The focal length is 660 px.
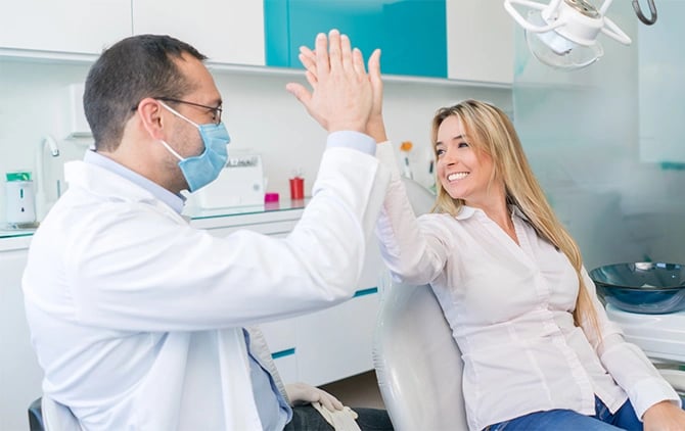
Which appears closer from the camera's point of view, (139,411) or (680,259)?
(139,411)

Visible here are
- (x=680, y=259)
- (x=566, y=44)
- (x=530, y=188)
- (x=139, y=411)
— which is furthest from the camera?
(x=680, y=259)

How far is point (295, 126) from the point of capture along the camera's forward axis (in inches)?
125

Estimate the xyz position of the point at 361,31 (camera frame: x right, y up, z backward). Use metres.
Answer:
(0.09, 0.84, -3.00)

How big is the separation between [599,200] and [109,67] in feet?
5.01

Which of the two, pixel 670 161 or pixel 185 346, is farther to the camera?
pixel 670 161

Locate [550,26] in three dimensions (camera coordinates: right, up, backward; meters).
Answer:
(0.38, 0.34, -1.20)

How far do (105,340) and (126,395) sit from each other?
101 mm

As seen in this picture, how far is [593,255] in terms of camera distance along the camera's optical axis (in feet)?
6.73

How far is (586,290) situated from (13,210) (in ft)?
5.87

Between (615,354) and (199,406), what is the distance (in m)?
0.95

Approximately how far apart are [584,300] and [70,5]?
5.98 feet

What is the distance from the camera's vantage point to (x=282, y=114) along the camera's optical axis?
311 cm

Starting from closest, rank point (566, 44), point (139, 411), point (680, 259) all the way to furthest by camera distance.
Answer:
1. point (139, 411)
2. point (566, 44)
3. point (680, 259)

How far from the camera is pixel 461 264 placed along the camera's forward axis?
1.44 m

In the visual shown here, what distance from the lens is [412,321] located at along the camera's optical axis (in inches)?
56.0

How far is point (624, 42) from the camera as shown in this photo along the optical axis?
1264 mm

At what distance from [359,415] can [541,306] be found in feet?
1.54

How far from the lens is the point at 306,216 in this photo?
0.96 metres

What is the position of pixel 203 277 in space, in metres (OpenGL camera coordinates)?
(-0.19, -0.08, -0.89)

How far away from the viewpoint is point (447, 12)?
11.1 feet

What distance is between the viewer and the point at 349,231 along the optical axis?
94 centimetres

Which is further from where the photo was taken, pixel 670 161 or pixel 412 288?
pixel 670 161
